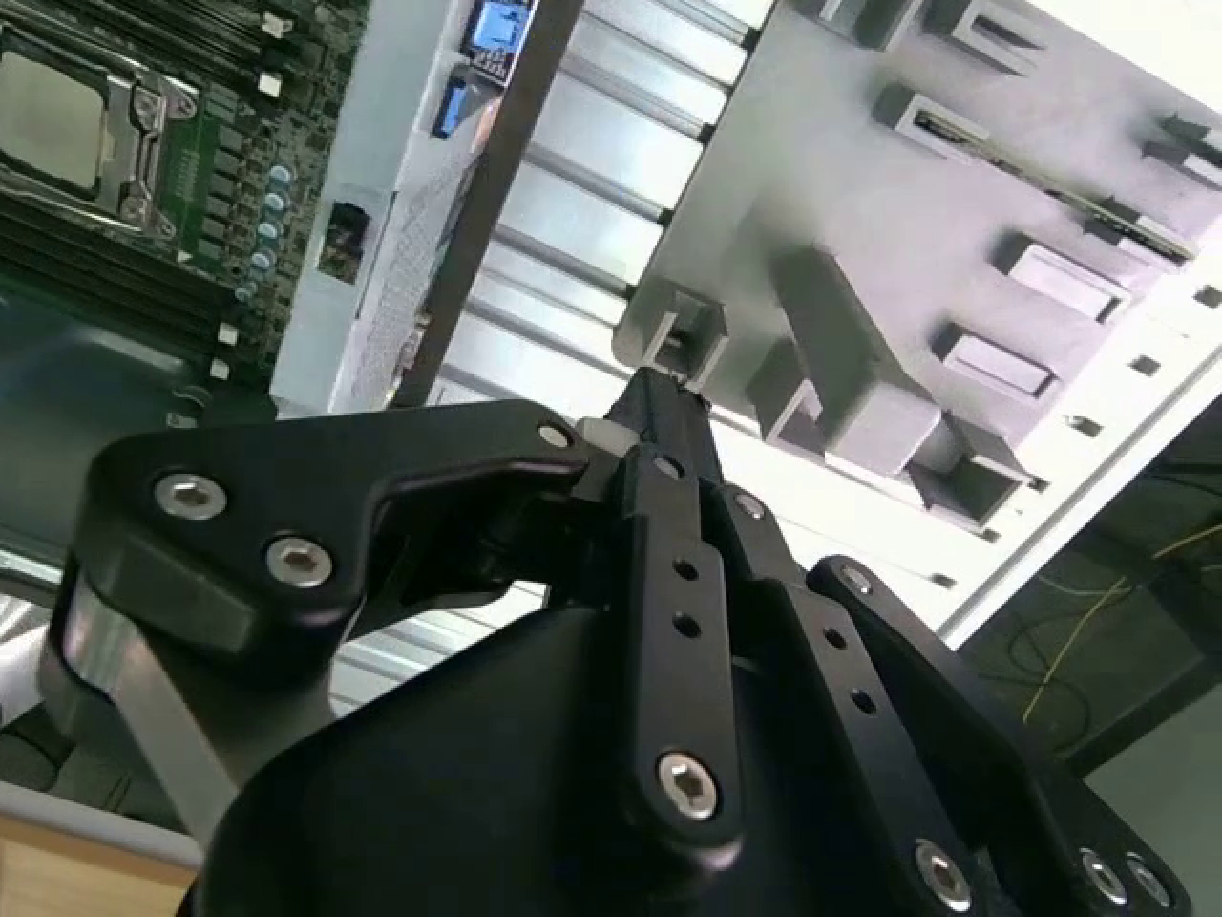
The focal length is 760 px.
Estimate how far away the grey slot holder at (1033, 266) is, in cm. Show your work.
Real size ~ 6.1 cm
Edges: (1006, 252), (1123, 310)
Size in pixels = sqrt((1123 - 1006)**2 + (310 - 252)**2) = 131 px
Depth = focal length * real size / size in pixels = 760 * 6.1 / 131 = 35.4 cm
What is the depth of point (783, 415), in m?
0.346
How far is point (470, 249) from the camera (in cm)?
33.7
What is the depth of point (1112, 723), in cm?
170.6
